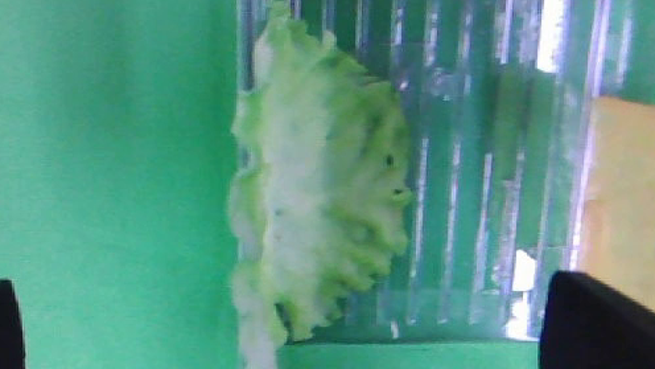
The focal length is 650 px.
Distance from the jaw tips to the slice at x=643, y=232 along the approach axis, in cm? 7.5
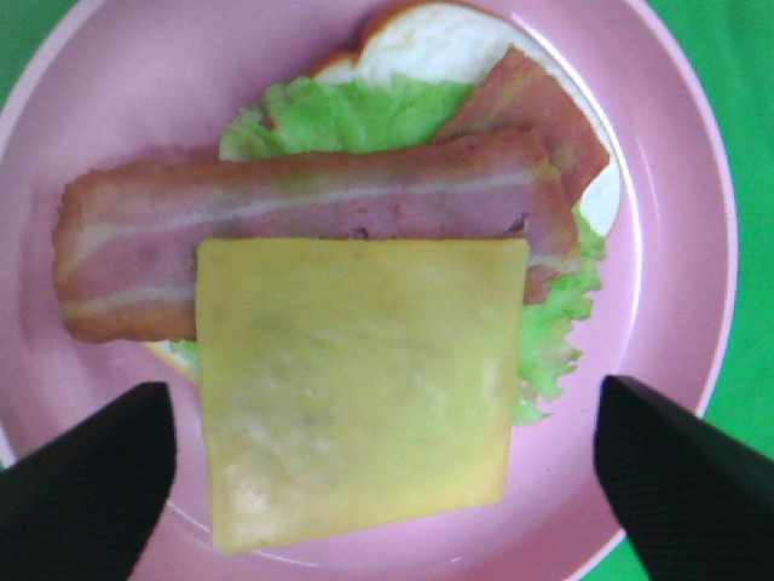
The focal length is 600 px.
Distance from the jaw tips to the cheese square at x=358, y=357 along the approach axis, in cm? 2.3
